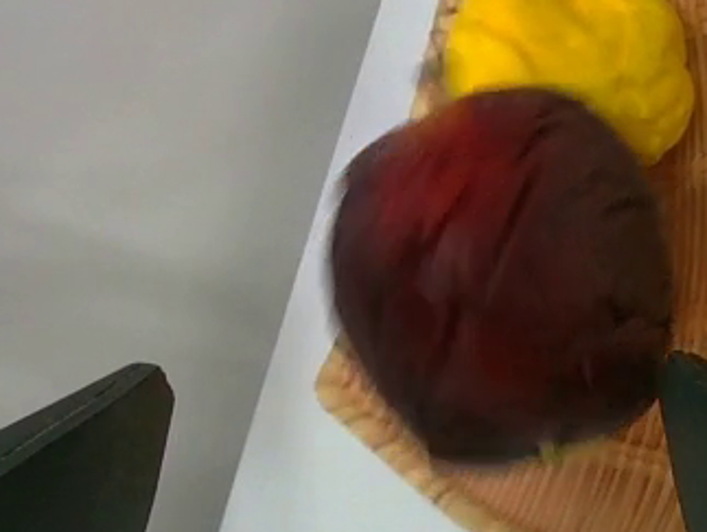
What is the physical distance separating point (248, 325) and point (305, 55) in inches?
6.60

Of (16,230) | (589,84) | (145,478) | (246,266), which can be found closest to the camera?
(145,478)

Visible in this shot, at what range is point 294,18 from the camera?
482 millimetres

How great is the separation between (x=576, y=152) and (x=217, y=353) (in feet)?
1.339

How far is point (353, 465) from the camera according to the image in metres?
0.373

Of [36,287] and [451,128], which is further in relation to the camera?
[36,287]

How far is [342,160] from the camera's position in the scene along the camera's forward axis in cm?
43.5

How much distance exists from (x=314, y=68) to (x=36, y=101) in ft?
0.485

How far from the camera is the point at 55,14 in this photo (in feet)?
1.431

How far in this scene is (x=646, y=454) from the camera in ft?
0.685

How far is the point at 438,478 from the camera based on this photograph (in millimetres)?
265

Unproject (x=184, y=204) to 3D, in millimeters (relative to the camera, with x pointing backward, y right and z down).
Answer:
(-499, -94, -35)

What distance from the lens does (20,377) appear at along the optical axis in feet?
1.640

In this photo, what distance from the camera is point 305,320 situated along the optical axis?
44.2 cm

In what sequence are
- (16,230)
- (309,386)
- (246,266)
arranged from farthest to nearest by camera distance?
1. (246,266)
2. (16,230)
3. (309,386)

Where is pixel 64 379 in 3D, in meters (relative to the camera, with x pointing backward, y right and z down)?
(-0.511, -0.164, 0.065)

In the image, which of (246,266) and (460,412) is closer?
(460,412)

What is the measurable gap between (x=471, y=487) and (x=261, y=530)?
0.723 feet

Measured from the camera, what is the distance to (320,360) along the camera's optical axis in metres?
0.419

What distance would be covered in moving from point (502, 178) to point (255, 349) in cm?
40.9

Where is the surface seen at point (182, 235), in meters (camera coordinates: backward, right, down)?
(-0.505, -0.096, -0.018)

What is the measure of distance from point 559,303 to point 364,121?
278 mm
